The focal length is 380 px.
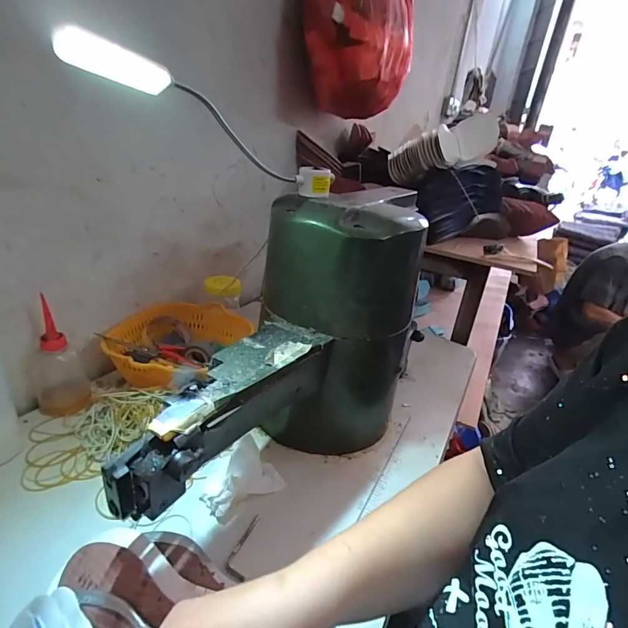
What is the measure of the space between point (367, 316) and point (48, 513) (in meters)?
0.412

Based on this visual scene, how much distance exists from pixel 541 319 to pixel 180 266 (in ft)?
8.134

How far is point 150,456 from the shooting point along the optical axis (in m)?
0.287

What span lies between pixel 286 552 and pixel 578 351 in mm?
1991

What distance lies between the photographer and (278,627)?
0.783ft

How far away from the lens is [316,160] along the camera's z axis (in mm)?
952

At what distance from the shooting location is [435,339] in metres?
0.877

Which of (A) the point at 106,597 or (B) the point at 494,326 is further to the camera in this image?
(B) the point at 494,326

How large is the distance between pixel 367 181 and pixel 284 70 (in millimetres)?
339

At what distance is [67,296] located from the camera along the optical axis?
21.20 inches

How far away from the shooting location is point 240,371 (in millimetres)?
372

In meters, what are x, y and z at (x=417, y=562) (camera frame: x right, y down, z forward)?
(0.079, 0.189, 0.288)

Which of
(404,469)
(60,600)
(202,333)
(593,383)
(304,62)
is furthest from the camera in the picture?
(304,62)

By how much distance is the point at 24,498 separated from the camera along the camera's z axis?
41.4 centimetres

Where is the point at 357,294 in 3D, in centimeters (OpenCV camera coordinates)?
(5.1, -2.3, 44.3)

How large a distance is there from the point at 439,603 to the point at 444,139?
0.821 meters

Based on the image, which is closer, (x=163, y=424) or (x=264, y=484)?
(x=163, y=424)

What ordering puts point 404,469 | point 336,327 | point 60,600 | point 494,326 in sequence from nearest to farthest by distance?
point 60,600 → point 336,327 → point 404,469 → point 494,326

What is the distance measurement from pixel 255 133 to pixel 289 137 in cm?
12.6

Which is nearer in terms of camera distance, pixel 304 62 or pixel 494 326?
pixel 304 62

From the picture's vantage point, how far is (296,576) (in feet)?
0.867

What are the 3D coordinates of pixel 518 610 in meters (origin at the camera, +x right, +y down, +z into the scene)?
(0.100, 0.145, 0.185)

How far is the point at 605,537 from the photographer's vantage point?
17.4cm
